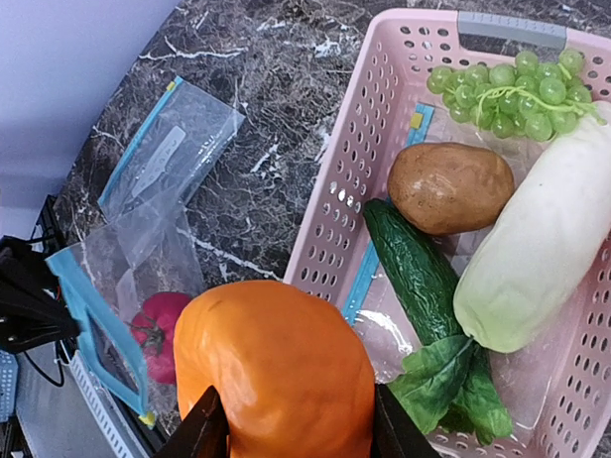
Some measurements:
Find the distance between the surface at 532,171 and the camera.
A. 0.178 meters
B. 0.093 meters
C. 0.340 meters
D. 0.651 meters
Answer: A
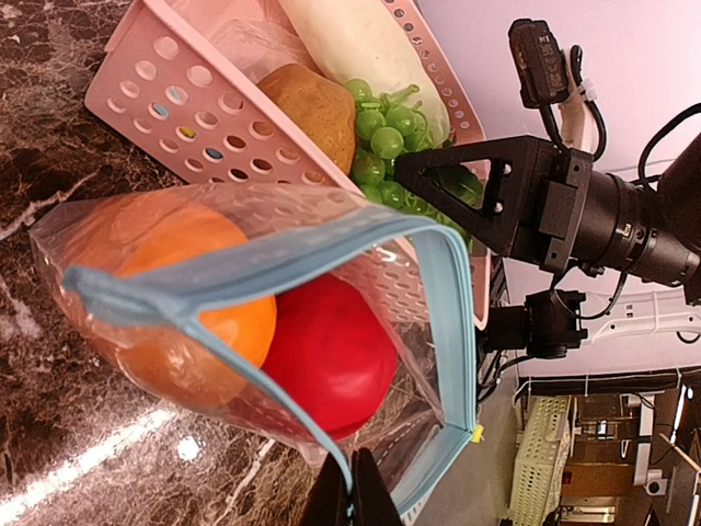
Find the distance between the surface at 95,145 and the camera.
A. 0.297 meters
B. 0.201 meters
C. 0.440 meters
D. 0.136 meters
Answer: D
